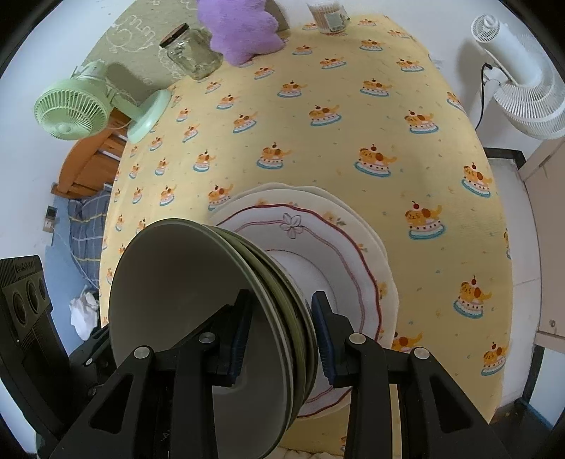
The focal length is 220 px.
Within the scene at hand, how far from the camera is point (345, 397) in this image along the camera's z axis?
0.395ft

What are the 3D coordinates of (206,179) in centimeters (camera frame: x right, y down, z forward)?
(-10.3, -8.6, 27.9)

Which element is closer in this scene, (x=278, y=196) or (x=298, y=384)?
(x=298, y=384)

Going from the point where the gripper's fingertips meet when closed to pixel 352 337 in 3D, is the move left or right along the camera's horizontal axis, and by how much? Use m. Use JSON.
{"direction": "right", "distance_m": 0.026}

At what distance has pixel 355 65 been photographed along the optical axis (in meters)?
0.221

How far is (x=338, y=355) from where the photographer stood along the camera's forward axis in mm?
70

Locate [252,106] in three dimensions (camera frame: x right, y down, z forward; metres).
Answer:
(-0.042, -0.200, 0.274)

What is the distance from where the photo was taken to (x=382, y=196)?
186 mm

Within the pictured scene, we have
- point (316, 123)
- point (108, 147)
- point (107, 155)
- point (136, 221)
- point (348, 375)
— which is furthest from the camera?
point (107, 155)

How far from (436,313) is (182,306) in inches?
8.19

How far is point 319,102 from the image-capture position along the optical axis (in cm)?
23.1

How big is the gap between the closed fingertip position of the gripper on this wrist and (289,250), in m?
0.059

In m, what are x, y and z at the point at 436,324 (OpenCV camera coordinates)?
(0.138, 0.073, 0.146)

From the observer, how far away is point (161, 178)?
0.327 metres

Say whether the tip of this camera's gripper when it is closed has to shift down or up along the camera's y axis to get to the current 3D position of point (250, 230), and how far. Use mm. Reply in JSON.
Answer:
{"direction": "up", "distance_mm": 47}

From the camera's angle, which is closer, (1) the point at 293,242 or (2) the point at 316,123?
(1) the point at 293,242

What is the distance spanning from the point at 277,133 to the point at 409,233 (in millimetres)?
189

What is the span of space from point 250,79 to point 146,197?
0.917ft

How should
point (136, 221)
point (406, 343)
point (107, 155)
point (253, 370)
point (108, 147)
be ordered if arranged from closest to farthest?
point (253, 370) < point (406, 343) < point (136, 221) < point (108, 147) < point (107, 155)

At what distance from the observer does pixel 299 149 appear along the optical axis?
0.229 metres

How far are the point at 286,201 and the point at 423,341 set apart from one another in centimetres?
17.4

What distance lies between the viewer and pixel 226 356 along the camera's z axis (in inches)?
2.72

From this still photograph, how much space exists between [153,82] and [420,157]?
0.657m

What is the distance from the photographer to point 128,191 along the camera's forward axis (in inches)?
15.00

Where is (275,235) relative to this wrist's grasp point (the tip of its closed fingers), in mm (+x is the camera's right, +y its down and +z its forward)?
(-5, -42, 49)

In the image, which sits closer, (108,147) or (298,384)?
(298,384)

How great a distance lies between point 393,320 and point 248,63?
0.455 meters
